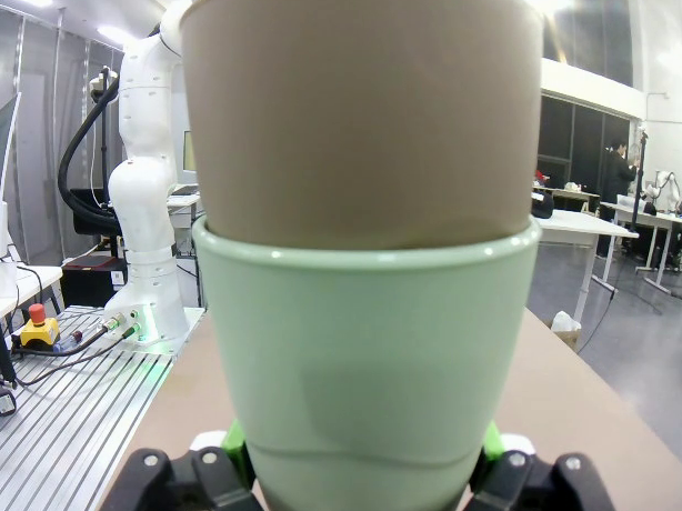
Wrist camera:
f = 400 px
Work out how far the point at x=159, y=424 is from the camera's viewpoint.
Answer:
37.0cm
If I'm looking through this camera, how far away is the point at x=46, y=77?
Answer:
310.8cm
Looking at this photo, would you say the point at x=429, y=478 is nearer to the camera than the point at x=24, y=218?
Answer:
Yes
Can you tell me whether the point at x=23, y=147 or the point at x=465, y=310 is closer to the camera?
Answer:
The point at x=465, y=310
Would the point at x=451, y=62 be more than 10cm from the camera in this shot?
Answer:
No
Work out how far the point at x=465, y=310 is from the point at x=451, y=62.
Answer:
4.0cm
